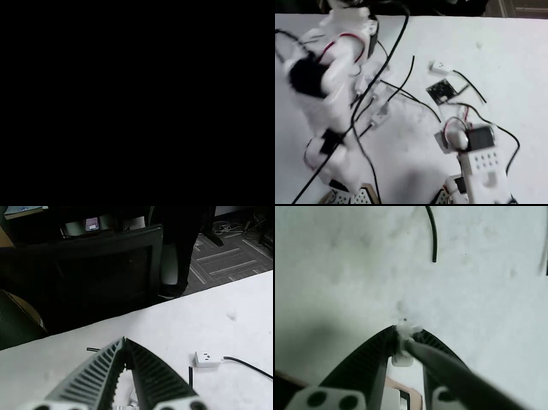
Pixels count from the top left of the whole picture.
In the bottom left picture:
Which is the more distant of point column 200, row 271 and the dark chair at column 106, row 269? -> Point column 200, row 271
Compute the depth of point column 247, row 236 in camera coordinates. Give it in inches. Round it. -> 78 in
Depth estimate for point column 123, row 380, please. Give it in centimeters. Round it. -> 39 cm
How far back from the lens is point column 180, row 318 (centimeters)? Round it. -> 48 cm
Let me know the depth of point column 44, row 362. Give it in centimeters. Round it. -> 44 cm
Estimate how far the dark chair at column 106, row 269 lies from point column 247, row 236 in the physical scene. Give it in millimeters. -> 2052 mm
